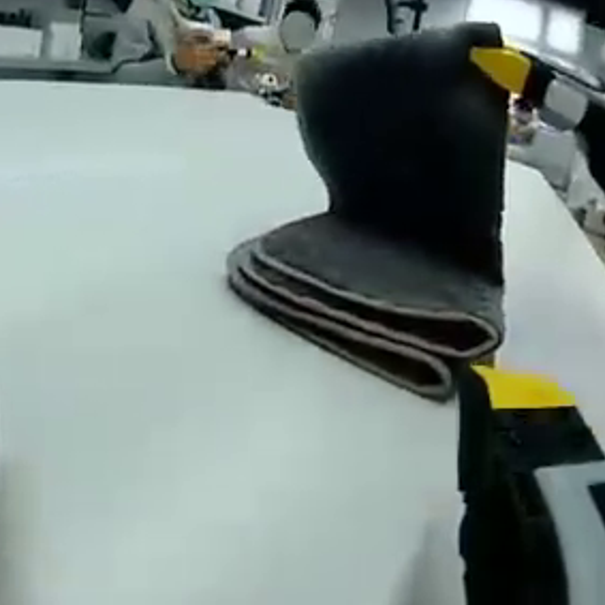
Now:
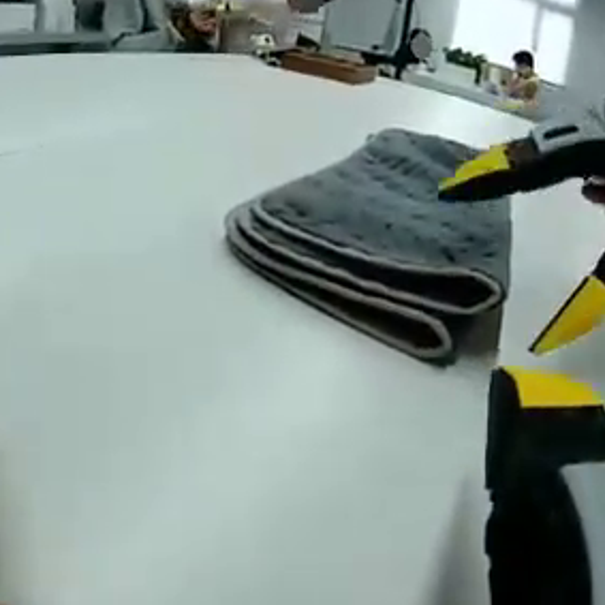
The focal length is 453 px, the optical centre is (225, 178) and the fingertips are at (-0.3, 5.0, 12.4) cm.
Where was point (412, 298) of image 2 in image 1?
[412, 339]
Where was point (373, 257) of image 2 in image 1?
[372, 300]
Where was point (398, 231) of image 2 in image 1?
[397, 276]
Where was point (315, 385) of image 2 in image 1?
[315, 418]
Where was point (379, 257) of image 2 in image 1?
[378, 300]
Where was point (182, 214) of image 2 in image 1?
[186, 252]
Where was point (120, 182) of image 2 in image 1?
[128, 216]
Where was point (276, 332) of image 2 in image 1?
[278, 367]
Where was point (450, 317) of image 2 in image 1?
[449, 359]
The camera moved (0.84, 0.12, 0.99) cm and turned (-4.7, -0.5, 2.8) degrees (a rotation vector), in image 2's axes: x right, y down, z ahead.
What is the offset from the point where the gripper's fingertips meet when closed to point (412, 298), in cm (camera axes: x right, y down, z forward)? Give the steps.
Match in image 1: (412, 339)
Lens distortion: too large to triangulate
Depth ≈ 20.4 cm
Right of the camera ≈ 9.2 cm
Down from the camera ≈ 5.9 cm
From the fingertips = (right, down, depth) − fingertips = (9.2, 5.9, 20.4) − (-0.3, 5.0, 12.4) = (9.5, 0.9, 8.0) cm
Between the fingers? no
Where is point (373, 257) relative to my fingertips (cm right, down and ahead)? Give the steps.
Match in image 1: (372, 300)
Lens distortion: too large to triangulate
Depth ≈ 22.9 cm
Right of the camera ≈ 7.9 cm
Down from the camera ≈ 4.2 cm
From the fingertips = (right, down, depth) − fingertips = (7.9, 4.2, 22.9) − (-0.3, 5.0, 12.4) = (8.2, -0.8, 10.5) cm
Between the fingers? no
